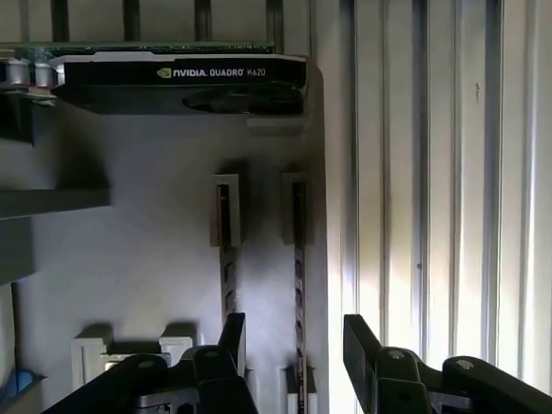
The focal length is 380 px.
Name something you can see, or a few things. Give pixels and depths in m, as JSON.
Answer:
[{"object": "grey holder", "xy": [234, 222], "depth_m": 0.179}, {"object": "graphics card", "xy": [179, 75], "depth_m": 0.125}]

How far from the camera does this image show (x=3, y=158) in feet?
0.647

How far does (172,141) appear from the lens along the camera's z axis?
199mm

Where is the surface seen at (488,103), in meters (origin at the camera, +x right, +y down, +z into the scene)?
(0.116, -0.056, 0.205)

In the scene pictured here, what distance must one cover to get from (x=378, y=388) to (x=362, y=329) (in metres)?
0.048

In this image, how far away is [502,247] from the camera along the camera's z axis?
0.212m

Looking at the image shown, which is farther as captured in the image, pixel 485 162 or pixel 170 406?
pixel 485 162

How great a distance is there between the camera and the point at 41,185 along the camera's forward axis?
19.9 centimetres

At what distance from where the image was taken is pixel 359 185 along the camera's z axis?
0.206m

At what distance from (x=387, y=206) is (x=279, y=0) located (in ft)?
0.411

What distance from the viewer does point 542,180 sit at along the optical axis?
210 millimetres

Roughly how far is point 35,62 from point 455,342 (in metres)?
0.243

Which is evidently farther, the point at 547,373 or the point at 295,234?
the point at 547,373

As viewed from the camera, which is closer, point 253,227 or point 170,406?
point 170,406

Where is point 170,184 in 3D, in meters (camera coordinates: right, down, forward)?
(-0.057, -0.012, 0.200)

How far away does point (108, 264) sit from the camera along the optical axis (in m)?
0.203

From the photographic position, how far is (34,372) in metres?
0.206

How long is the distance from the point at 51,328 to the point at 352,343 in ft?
0.551
